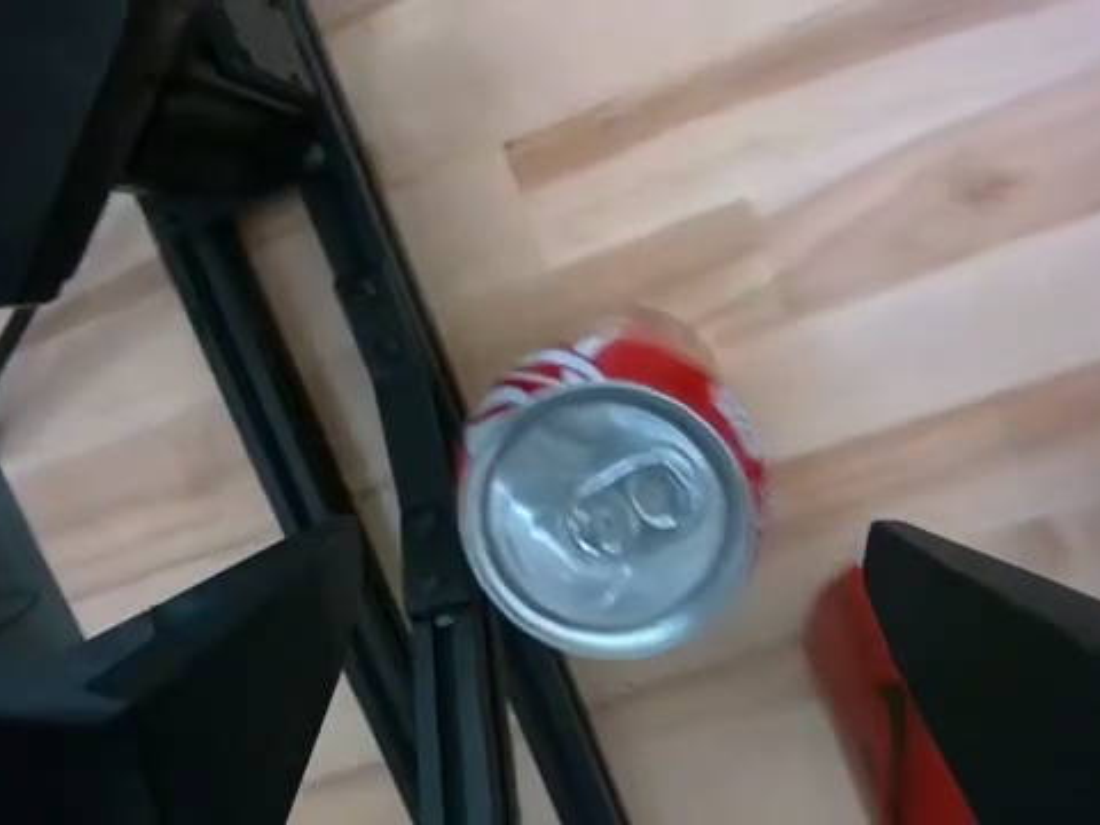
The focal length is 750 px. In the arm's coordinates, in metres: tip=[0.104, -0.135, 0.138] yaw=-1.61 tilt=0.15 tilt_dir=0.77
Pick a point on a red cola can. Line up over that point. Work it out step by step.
Red cola can: at (615, 466)
Where the gripper would land: (620, 480)
Error right in the picture ≈ -0.001 m
Error up in the picture ≈ 0.002 m
Picture right, in the arm's axes = (cos(yaw), sin(yaw)) = (cos(-1.61), sin(-1.61)) = (-0.039, -0.999)
Picture up, in the arm's axes = (-sin(yaw), cos(yaw)) = (0.999, -0.039)
Move = error right × picture right + error up × picture up = -0.001 × (-0.039, -0.999) + 0.002 × (0.999, -0.039) = (0.002, 0.001) m
Goal = tip + move = (0.104, -0.135) + (0.002, 0.001) = (0.106, -0.134) m
Length of the move = √(0.002² + 0.001²) = 0.002 m
Lined up already (within 0.02 m)? 0.002 < 0.02, so yes
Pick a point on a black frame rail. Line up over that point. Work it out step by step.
Black frame rail: at (431, 674)
Where the gripper would land: (620, 480)
Error right in the picture ≈ -0.050 m
Error up in the picture ≈ -0.071 m
Picture right, in the arm's axes = (cos(yaw), sin(yaw)) = (cos(-1.61), sin(-1.61)) = (-0.039, -0.999)
Picture up, in the arm's axes = (-sin(yaw), cos(yaw)) = (0.999, -0.039)
Move = error right × picture right + error up × picture up = -0.050 × (-0.039, -0.999) + (-0.071) × (0.999, -0.039) = (-0.069, 0.053) m
Goal = tip + move = (0.104, -0.135) + (-0.069, 0.053) = (0.035, -0.082) m
Length of the move = √((-0.069)² + 0.053²) = 0.087 m
Lined up already (within 0.02 m)? 0.087 ≥ 0.02, so no
